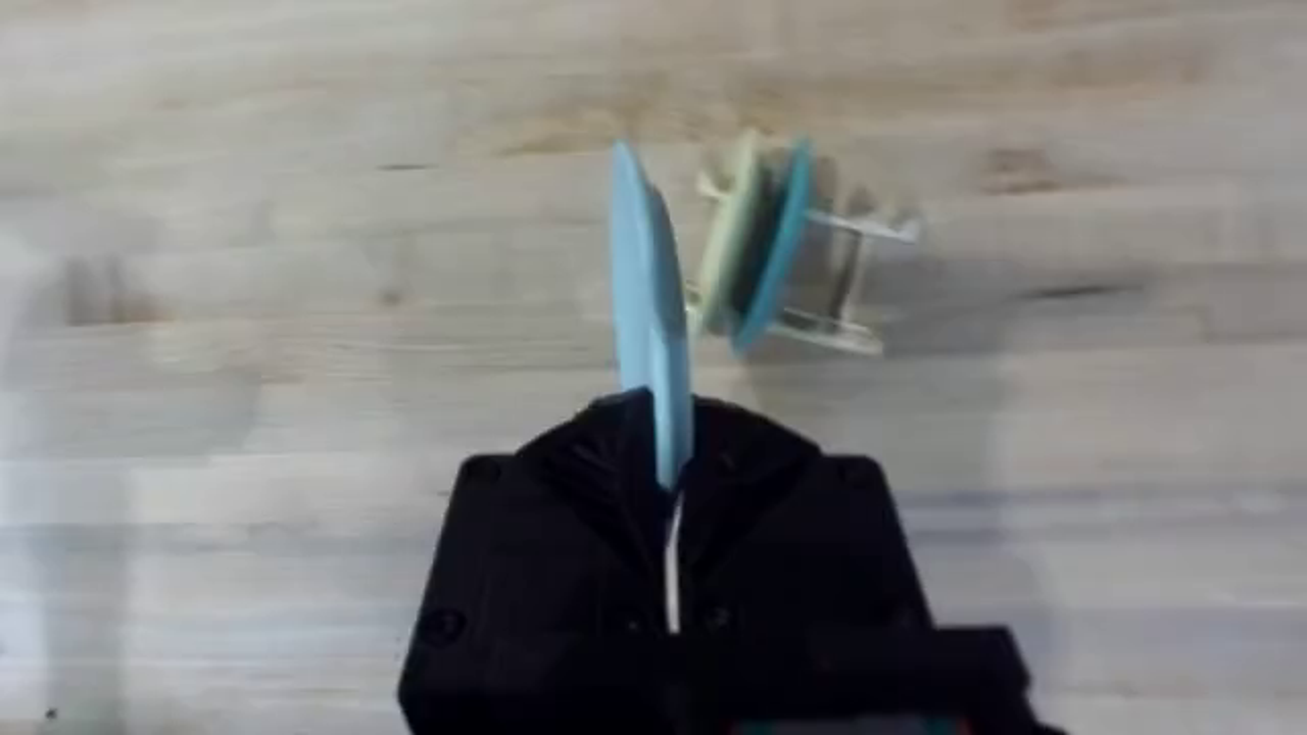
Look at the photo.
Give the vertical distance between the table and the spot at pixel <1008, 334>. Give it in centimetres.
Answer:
Measured up from the table, the spot at pixel <1008, 334> is at 0.0 centimetres.
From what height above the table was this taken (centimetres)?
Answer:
The camera is 44.5 centimetres above the table.
